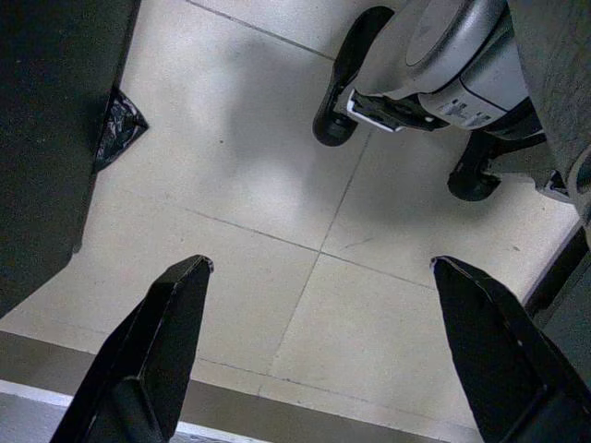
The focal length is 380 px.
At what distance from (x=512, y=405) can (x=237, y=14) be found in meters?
0.572

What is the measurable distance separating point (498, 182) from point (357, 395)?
0.487 metres

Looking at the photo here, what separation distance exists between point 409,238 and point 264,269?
25.5cm

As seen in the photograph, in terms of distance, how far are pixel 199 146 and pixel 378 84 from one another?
14.09 inches

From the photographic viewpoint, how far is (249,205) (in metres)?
0.622

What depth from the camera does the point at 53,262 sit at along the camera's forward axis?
547mm

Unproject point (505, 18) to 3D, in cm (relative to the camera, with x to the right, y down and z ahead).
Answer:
(10.6, -10.3, 19.1)

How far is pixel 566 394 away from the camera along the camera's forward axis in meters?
0.066

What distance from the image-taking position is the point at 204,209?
2.040 ft

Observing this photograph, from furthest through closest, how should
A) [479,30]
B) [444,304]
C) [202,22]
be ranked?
[202,22], [479,30], [444,304]

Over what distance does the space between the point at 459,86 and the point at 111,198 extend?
559mm

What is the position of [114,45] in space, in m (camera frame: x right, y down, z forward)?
(-0.239, -0.226, 0.485)

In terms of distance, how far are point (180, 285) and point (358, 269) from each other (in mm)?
594

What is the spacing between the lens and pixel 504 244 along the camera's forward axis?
62.8 cm

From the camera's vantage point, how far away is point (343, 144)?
595 millimetres

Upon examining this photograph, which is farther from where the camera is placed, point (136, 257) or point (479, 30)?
point (136, 257)

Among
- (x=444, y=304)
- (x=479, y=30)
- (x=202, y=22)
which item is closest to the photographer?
(x=444, y=304)

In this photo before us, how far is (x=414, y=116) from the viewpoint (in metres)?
0.329

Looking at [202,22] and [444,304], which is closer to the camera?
[444,304]

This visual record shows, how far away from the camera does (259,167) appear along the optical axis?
600 mm

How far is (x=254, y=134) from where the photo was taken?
0.582 metres

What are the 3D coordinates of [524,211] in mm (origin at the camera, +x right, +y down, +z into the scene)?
(370, -13, 612)

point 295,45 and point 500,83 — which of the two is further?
point 295,45
